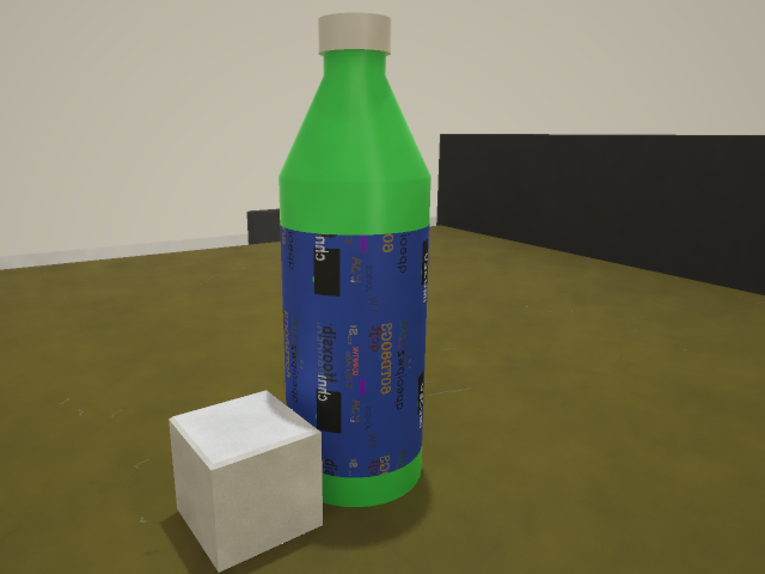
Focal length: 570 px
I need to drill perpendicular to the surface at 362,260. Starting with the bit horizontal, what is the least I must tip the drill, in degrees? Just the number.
0
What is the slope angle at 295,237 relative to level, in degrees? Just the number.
90
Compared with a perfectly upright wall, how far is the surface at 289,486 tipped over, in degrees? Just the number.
0
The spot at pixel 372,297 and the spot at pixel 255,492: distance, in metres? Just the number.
0.087
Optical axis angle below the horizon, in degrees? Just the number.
15
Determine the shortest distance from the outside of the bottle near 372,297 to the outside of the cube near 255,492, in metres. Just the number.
0.005
